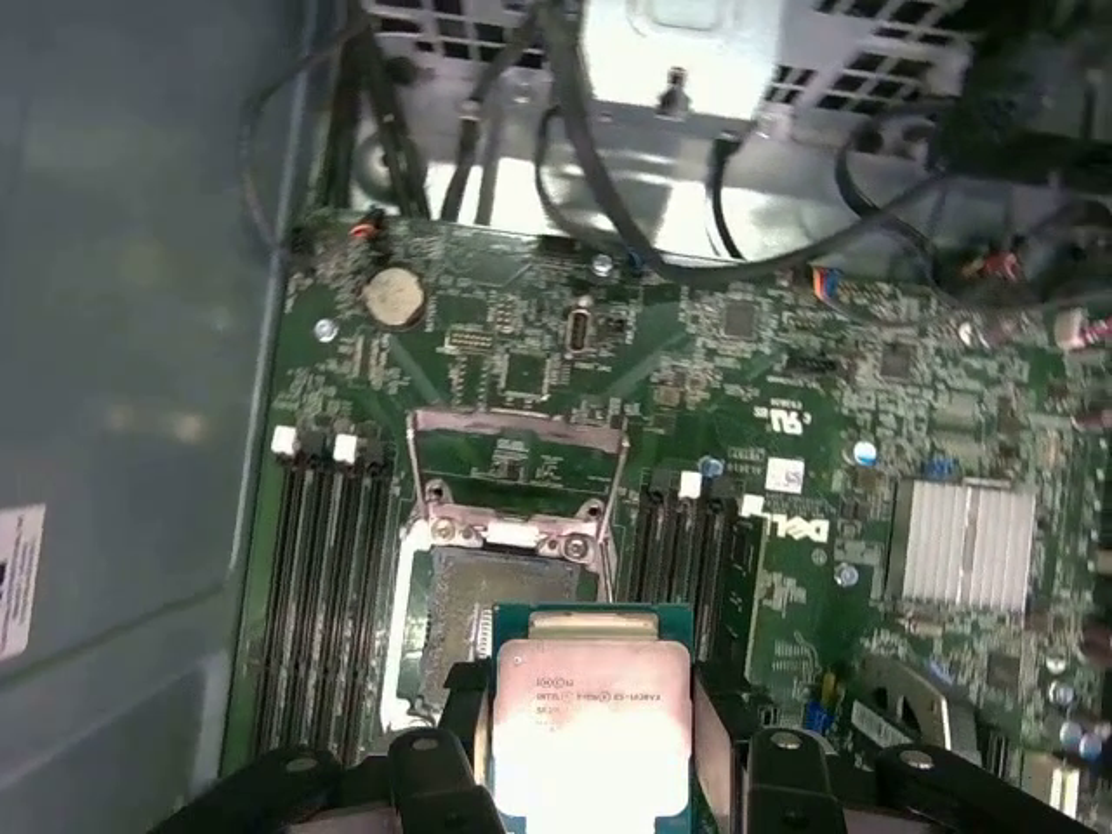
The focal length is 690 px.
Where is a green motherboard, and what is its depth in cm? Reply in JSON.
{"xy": [770, 456], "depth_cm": 24.7}
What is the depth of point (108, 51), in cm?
13.6
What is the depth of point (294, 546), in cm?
24.0
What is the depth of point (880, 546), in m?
0.247
